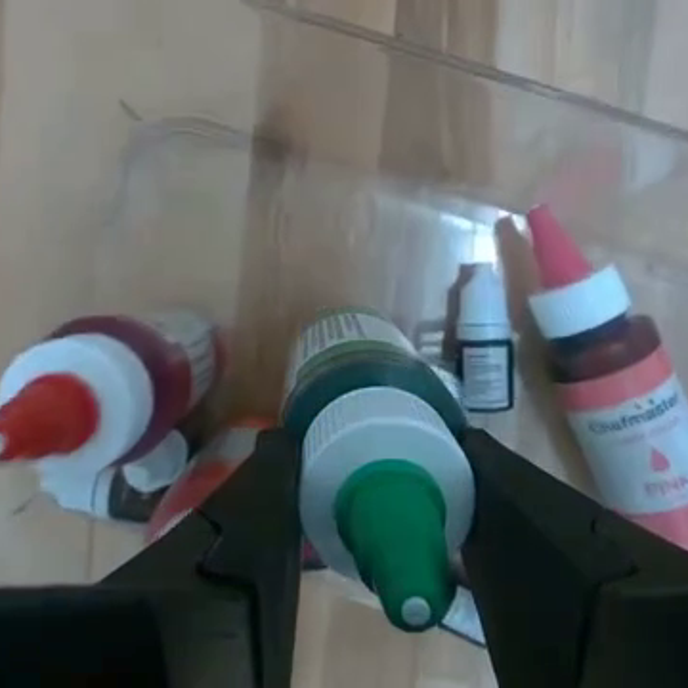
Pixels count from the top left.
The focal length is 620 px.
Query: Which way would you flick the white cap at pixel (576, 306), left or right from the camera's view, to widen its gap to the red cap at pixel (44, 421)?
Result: right
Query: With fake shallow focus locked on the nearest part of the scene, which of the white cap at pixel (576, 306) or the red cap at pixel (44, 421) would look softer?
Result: the white cap
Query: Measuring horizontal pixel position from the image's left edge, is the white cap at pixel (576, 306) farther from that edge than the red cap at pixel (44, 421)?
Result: yes
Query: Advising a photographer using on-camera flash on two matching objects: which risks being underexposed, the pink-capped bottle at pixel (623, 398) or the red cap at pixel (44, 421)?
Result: the pink-capped bottle
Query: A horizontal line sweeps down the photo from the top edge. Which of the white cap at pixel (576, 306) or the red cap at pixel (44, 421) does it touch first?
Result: the white cap
